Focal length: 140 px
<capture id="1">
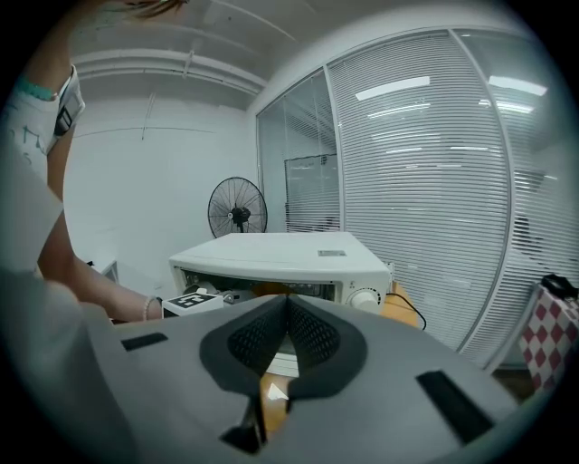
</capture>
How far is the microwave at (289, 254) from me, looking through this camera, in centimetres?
approximately 25.0 cm
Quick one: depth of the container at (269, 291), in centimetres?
approximately 37.7 cm
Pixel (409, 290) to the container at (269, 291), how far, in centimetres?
approximately 90.5 cm
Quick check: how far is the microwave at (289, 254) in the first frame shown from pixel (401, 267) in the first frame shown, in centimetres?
approximately 86.5 cm
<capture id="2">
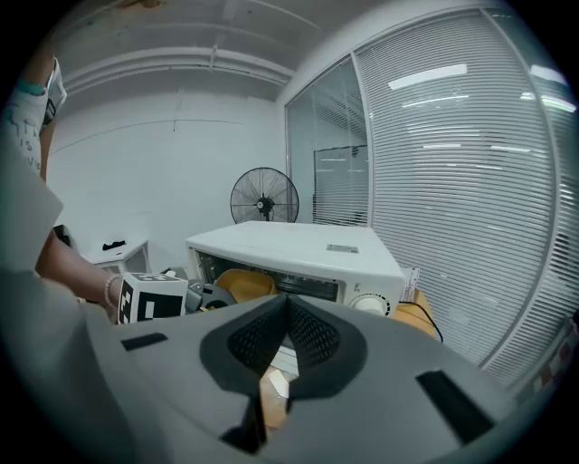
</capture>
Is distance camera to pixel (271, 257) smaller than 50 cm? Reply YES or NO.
YES
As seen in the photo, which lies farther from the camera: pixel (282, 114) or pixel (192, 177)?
pixel (282, 114)
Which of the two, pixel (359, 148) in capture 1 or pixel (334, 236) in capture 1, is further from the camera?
pixel (359, 148) in capture 1
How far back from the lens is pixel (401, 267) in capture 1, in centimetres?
approximately 71.3 cm
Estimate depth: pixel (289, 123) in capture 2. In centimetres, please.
approximately 152.9 cm
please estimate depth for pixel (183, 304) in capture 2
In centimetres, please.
approximately 12.3 cm
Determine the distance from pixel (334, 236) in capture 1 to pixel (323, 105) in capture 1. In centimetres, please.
approximately 119.3 cm
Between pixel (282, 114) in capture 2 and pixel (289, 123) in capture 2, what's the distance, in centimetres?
approximately 22.4 cm
